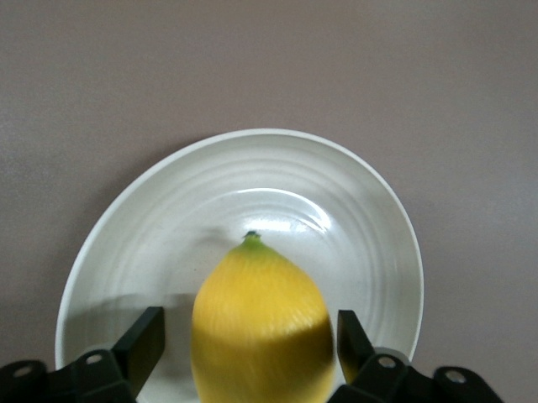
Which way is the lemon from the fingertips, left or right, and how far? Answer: 0.7 centimeters to the right.
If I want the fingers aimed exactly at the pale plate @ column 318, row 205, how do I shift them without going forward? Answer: 3.6 centimeters to the right; 6.0 centimeters up.
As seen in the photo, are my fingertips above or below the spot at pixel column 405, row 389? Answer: Above.
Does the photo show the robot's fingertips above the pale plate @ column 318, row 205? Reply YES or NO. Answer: NO.
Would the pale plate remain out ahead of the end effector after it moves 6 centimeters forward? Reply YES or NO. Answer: NO.
